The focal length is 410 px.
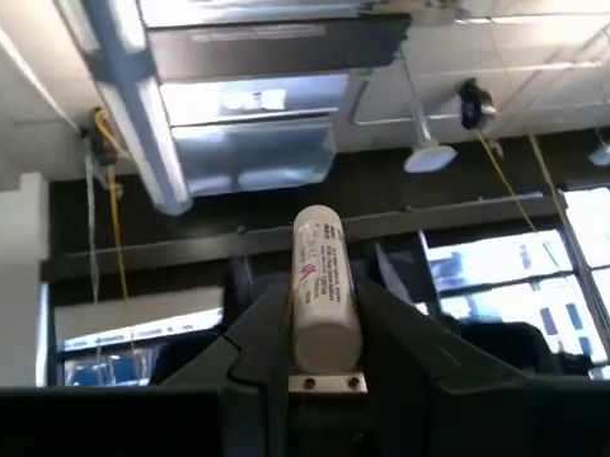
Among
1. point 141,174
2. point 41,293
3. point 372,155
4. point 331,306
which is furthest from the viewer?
point 372,155

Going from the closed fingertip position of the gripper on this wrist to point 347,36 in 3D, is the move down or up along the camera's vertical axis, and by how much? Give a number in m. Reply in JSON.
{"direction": "up", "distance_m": 1.025}

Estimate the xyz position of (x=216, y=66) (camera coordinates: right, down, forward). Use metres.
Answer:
(-0.465, -0.848, 2.125)

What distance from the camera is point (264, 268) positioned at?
3.570 m

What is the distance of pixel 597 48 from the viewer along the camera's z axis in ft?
10.711

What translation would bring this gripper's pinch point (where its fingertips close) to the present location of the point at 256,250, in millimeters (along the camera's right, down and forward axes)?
(-434, 175, 3440)

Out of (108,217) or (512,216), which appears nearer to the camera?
(108,217)

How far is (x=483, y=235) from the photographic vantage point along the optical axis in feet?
12.874

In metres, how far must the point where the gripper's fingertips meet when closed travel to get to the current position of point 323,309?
0.021

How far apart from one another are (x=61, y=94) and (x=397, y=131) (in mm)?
2727

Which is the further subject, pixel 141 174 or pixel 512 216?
pixel 512 216

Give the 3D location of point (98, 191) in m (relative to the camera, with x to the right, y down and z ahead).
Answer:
(-1.810, -0.327, 3.500)

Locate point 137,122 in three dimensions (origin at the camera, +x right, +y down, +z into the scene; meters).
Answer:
(-0.704, -0.445, 1.688)

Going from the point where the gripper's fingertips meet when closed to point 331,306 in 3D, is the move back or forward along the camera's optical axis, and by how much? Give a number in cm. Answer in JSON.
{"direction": "back", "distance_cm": 2.0}

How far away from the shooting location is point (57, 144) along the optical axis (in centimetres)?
304.9

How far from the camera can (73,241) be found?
11.007 feet

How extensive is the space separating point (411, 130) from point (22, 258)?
348.1 cm

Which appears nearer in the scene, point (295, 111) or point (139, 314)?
point (295, 111)

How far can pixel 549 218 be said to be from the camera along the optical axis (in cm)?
407.5

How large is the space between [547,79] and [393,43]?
1959 millimetres

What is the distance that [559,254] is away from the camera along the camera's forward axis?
3989mm

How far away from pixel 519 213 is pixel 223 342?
4.451 meters

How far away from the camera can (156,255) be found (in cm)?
341.7

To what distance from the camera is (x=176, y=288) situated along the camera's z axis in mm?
3447

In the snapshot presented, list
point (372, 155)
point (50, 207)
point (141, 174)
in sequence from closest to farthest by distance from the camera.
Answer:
point (141, 174), point (50, 207), point (372, 155)

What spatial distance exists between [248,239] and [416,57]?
76.18 inches

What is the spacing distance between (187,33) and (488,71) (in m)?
2.413
